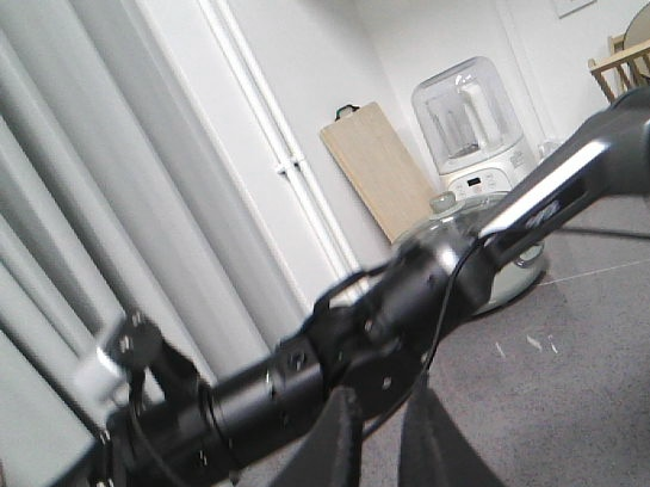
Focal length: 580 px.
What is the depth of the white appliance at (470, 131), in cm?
130.0
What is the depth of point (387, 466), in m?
0.707
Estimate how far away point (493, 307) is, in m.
0.948
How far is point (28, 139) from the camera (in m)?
0.715
